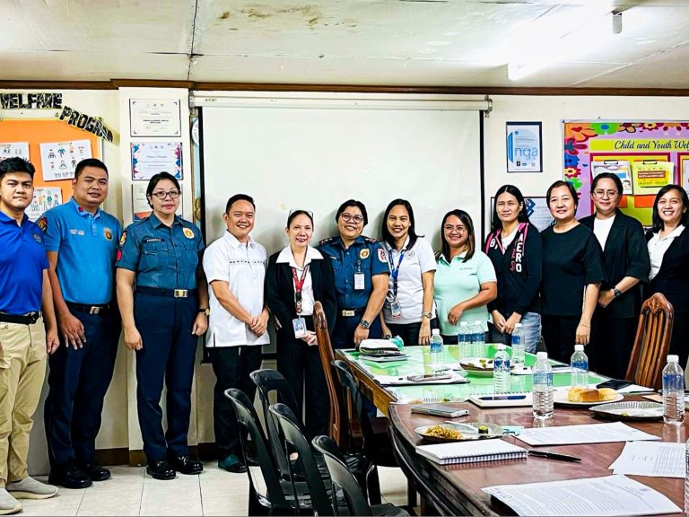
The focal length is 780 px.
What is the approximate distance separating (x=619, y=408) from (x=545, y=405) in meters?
0.26

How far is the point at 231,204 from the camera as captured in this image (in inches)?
204

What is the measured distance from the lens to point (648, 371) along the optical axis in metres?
3.79

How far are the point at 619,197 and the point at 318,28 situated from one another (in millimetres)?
2720

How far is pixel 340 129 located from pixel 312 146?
238 millimetres

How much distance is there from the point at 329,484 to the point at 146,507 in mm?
1710

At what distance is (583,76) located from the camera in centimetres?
548

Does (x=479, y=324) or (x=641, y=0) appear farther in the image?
(x=479, y=324)

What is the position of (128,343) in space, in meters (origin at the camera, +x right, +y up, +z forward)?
(-1.34, -0.53, 4.85)

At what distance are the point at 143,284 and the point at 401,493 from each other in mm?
2023

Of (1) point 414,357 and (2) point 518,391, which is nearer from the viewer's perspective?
(2) point 518,391

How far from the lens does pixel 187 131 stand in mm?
5339

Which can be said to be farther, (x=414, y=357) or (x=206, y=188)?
(x=206, y=188)

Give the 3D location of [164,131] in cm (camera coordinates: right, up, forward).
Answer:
(-121, 86, 528)

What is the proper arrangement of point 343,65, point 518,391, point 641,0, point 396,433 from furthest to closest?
point 343,65, point 641,0, point 518,391, point 396,433

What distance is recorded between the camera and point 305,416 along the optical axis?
17.6ft

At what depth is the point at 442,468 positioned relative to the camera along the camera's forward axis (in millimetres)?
1998

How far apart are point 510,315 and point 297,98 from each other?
2.13 metres

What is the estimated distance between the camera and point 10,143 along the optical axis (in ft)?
17.0

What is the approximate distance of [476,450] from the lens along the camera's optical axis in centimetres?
208

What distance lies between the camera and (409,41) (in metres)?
4.41

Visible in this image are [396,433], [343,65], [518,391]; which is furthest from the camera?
[343,65]

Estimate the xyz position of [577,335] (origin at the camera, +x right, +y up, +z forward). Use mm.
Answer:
(1526, -503, 5170)
